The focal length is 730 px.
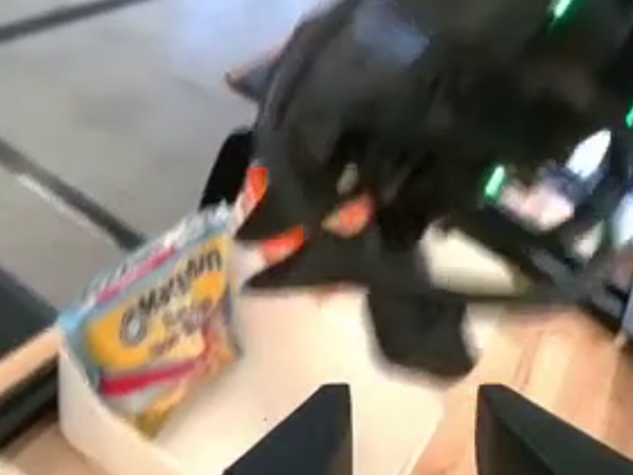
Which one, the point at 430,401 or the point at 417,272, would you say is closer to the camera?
the point at 417,272

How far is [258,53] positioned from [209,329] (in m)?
2.544

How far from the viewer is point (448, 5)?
0.722 feet

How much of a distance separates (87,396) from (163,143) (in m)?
1.867

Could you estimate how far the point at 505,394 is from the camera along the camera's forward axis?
10.1cm

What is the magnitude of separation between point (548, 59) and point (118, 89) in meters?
2.228

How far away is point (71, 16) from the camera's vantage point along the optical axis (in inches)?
100.28

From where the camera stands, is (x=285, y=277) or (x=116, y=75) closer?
(x=285, y=277)

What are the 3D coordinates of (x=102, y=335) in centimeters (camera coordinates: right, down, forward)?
(-10.8, 5.1, 37.4)

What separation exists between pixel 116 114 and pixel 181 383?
1.909 metres

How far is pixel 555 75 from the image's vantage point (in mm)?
249

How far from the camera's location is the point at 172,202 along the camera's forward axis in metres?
1.997

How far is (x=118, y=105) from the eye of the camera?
2257 millimetres

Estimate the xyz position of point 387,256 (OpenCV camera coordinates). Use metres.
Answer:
(0.028, 0.008, 0.287)

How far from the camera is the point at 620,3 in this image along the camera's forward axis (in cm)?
23.0

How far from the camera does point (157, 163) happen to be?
82.62 inches

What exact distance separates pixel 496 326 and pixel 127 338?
377 millimetres

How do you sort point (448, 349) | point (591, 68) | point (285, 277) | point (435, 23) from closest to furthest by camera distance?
point (435, 23)
point (591, 68)
point (448, 349)
point (285, 277)

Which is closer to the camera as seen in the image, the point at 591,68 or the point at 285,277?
the point at 591,68

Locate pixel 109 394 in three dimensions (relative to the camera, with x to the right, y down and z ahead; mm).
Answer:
(-109, 84, 387)

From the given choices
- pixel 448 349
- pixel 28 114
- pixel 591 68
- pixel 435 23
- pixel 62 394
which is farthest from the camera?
pixel 28 114

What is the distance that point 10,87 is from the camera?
2.122 m

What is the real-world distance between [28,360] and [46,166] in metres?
1.594
